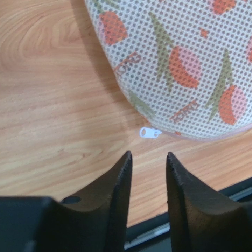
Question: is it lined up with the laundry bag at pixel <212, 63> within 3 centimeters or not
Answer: Nope.

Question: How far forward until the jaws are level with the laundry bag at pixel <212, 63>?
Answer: 5.4 centimeters.

